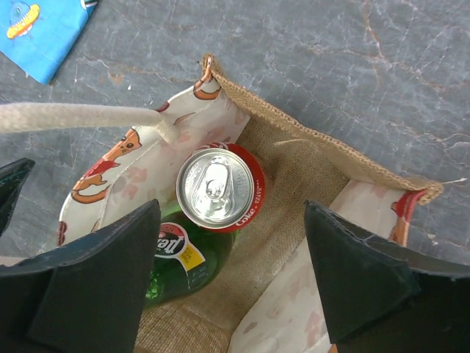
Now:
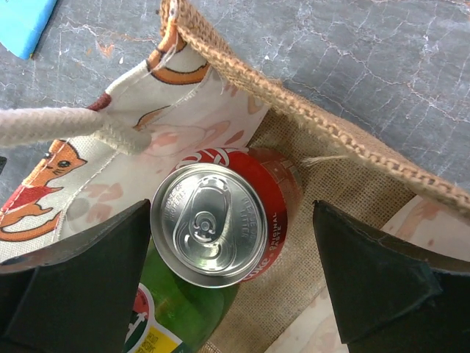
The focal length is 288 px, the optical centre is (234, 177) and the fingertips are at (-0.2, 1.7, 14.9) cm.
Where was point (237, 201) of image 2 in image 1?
[234, 171]
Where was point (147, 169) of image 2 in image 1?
[165, 161]
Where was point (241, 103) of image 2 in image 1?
[232, 115]
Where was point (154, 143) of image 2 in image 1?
[177, 139]
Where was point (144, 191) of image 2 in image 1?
[159, 179]
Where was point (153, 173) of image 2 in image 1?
[167, 164]
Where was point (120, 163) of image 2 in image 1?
[154, 152]
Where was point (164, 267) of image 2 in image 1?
[185, 216]
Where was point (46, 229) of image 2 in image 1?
[100, 197]
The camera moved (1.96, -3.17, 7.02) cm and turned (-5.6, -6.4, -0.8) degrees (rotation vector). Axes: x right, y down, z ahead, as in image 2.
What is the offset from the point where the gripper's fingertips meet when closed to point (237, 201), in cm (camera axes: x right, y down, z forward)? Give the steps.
In image 1: (234, 171)
Lens distortion: small
Corrected for the turn = (234, 171) rotated by (5.6, 6.4, 0.8) degrees = (267, 143)
Parallax in y = 143 − 201 = -58 px
Pixels from centre = 143 − 177 = -34 px
Depth = (focal length × move down − pixels from centre × move ahead) / parallax = (288 × (-3.17) − (-34) × 7.02) / (-58) = (-912.96 − (-238.68)) / (-58) = -674.28 / (-58) = 11.6 cm
Right of the camera = (x − centre x) × depth / focal length = (237 − 234) × 11.6 / 288 = 0.1 cm
Down from the camera = (y − centre y) × depth / focal length = (201 − 177) × 11.6 / 288 = 1.0 cm
From the fingertips = (right, down, depth) − fingertips = (0.1, 1.0, 11.6) − (-0.2, 1.7, 14.9) = (0.3, -0.7, -3.3) cm
Between the fingers? no
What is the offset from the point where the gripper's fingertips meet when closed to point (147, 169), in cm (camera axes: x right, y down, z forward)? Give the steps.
In image 1: (165, 161)
Lens distortion: small
Corrected for the turn = (165, 161) rotated by (5.6, 6.4, 0.8) degrees = (198, 132)
Parallax in x = 198 − 147 = 51 px
Pixels from centre = 198 − 234 = -36 px
Depth = (focal length × move right − pixels from centre × move ahead) / parallax = (288 × 1.96 − (-36) × 7.02) / 51 = (564.48 − (-252.72)) / 51 = 817.2 / 51 = 16.0 cm
Right of the camera = (x − centre x) × depth / focal length = (147 − 234) × 16.0 / 288 = -4.8 cm
Down from the camera = (y − centre y) × depth / focal length = (169 − 177) × 16.0 / 288 = -0.4 cm
From the fingertips = (right, down, depth) − fingertips = (-4.8, -0.4, 16.0) − (-0.2, 1.7, 14.9) = (-4.6, -2.1, 1.1) cm
Between the fingers? no
